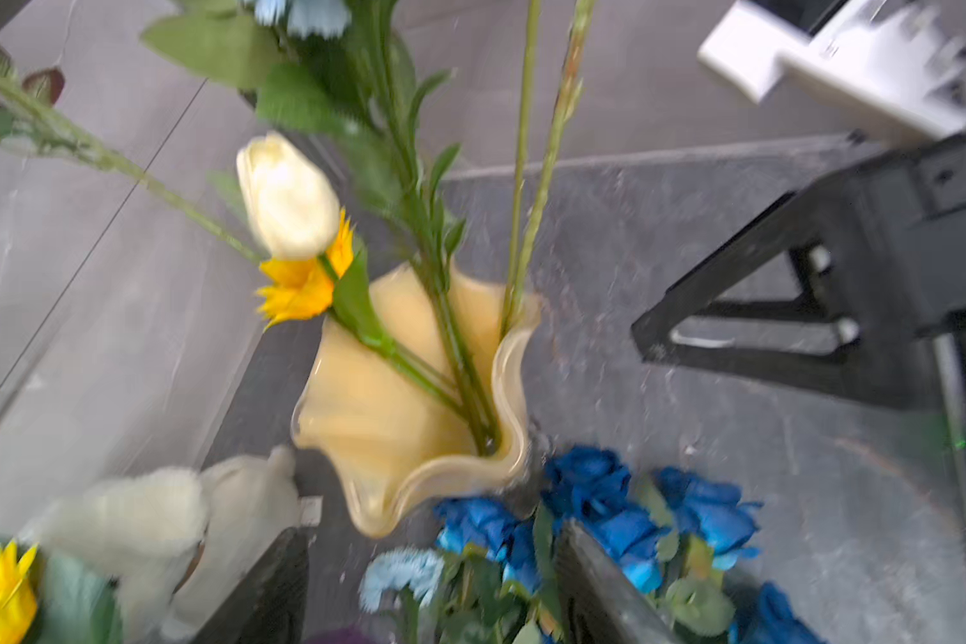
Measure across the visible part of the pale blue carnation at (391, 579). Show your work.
True size: about 6.7 cm
Edges: (361, 583), (441, 573)
Size in pixels = sqrt((441 - 361)^2 + (583 - 573)^2) = 81 px
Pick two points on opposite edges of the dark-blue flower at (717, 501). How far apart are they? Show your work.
True size: about 4.5 cm
Edges: (687, 532), (735, 485)
Size in pixels = sqrt((735 - 687)^2 + (532 - 485)^2) = 67 px
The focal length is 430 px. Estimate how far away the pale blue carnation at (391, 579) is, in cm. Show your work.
Distance from the camera = focal length * true size / size in pixels = 430 * 6.7 / 81 = 35.6 cm
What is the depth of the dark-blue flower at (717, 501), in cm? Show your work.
Distance from the camera = focal length * true size / size in pixels = 430 * 4.5 / 67 = 28.9 cm
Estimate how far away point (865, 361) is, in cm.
12.4
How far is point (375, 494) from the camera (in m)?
0.220
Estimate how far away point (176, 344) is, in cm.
56.6
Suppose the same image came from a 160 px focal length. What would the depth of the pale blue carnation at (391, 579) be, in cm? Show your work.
Distance from the camera = focal length * true size / size in pixels = 160 * 6.7 / 81 = 13.2 cm
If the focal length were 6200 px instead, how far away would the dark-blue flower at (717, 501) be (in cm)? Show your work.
Distance from the camera = focal length * true size / size in pixels = 6200 * 4.5 / 67 = 416.4 cm
